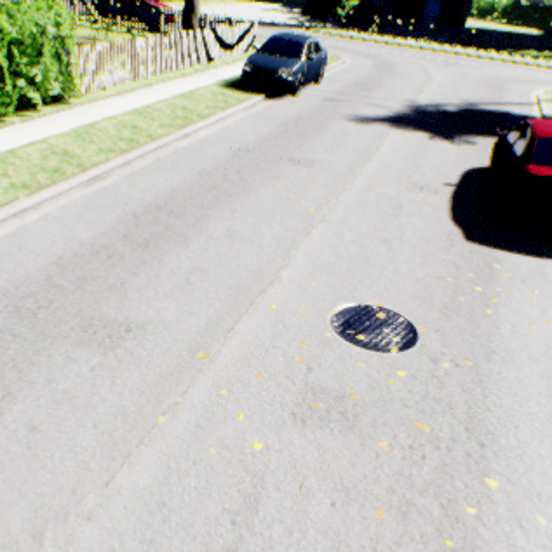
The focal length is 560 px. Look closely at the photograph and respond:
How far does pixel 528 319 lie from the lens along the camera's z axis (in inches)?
313

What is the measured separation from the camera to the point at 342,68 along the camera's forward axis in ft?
87.9

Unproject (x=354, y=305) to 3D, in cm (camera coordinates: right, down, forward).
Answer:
(105, 44, 767)

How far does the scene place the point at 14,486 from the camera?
14.2ft

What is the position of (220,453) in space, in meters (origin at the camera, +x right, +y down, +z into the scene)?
(-0.52, 1.64, 4.94)

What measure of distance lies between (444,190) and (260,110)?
23.4 ft

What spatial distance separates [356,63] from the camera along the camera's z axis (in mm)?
28612

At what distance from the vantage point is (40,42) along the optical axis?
14.0m

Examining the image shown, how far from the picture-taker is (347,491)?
4.74 meters

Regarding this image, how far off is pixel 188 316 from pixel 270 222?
11.3 ft

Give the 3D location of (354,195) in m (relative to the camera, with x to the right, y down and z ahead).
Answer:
(1.55, -1.56, 11.61)

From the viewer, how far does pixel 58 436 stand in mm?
4870

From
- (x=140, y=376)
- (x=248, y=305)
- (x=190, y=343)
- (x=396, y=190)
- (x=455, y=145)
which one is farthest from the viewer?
(x=455, y=145)

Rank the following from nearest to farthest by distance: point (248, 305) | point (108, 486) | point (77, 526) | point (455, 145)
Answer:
point (77, 526) < point (108, 486) < point (248, 305) < point (455, 145)

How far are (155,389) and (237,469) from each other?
52.5 inches

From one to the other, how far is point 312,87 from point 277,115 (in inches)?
209

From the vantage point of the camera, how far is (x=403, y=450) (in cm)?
530

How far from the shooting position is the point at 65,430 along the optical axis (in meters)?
4.94

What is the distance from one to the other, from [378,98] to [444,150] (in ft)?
21.1

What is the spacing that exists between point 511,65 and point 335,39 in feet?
35.2

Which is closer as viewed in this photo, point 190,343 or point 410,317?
point 190,343

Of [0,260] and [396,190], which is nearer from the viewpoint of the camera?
[0,260]

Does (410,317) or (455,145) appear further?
(455,145)
